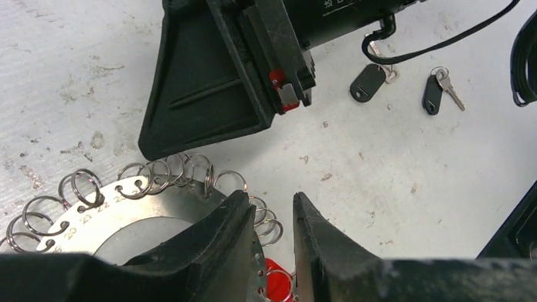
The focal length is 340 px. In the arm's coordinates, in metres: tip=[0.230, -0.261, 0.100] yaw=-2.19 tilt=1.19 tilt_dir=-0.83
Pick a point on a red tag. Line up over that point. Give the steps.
Red tag: pixel (280, 279)
Spot straight below the gripper: (215, 213)
Error right in the picture ≈ 0.049 m
Error up in the picture ≈ -0.044 m
Picture right, in the arm's axes = (cos(yaw), sin(yaw)) = (cos(-2.19), sin(-2.19)) = (-0.580, -0.814)
Picture up, in the arm's axes = (-sin(yaw), cos(yaw)) = (0.814, -0.580)
Move = error right × picture right + error up × picture up = 0.049 × (-0.580, -0.814) + (-0.044) × (0.814, -0.580) = (-0.064, -0.014) m
Goal = tip + move = (0.230, -0.261) + (-0.064, -0.014) = (0.166, -0.275) m
Distance to move = √((-0.064)² + (-0.014)²) = 0.066 m
Lined up before moving (within 0.02 m)? 0.066 ≥ 0.02, so no
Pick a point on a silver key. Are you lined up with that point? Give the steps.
Silver key: pixel (441, 74)
Spot straight below the gripper: (215, 213)
Error right in the picture ≈ 0.239 m
Error up in the picture ≈ 0.161 m
Picture right, in the arm's axes = (cos(yaw), sin(yaw)) = (cos(-2.19), sin(-2.19)) = (-0.580, -0.814)
Picture up, in the arm's axes = (-sin(yaw), cos(yaw)) = (0.814, -0.580)
Move = error right × picture right + error up × picture up = 0.239 × (-0.580, -0.814) + 0.161 × (0.814, -0.580) = (-0.008, -0.288) m
Goal = tip + move = (0.230, -0.261) + (-0.008, -0.288) = (0.222, -0.549) m
Distance to move = √((-0.008)² + (-0.288)²) = 0.288 m
Lined up (within 0.02 m)? 0.288 ≥ 0.02, so no
